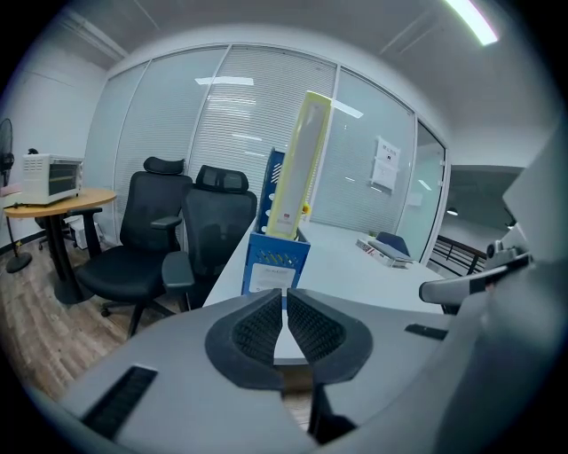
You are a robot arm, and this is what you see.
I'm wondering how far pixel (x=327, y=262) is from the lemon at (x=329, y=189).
not in frame
